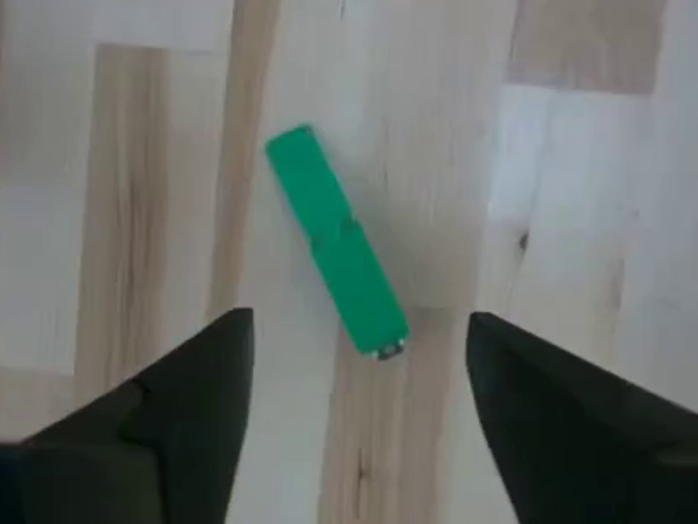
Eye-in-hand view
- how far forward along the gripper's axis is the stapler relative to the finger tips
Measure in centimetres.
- 6.3 centimetres
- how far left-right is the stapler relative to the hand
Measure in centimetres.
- left 0.3 centimetres
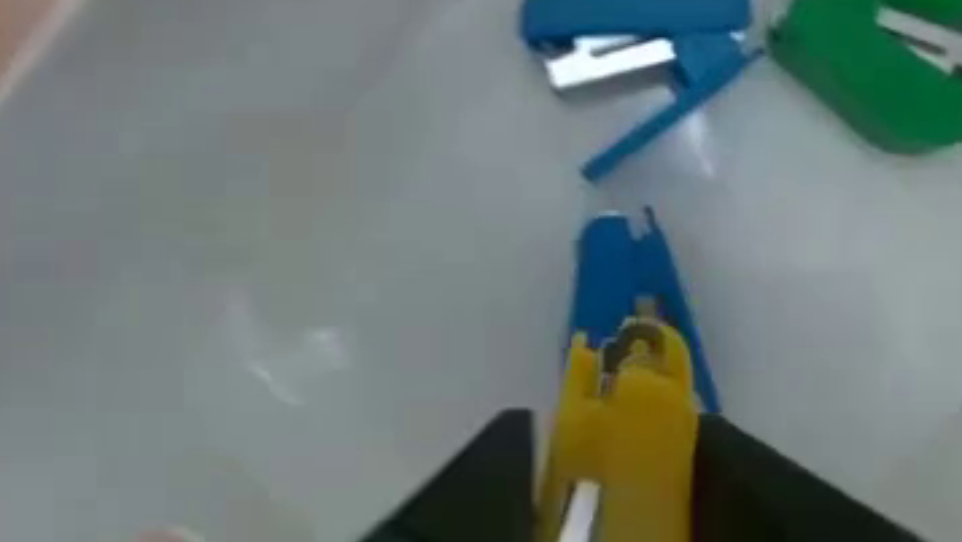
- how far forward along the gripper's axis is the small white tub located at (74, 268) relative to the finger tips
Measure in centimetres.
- 2.5 centimetres
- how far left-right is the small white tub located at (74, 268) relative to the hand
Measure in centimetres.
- left 7.7 centimetres
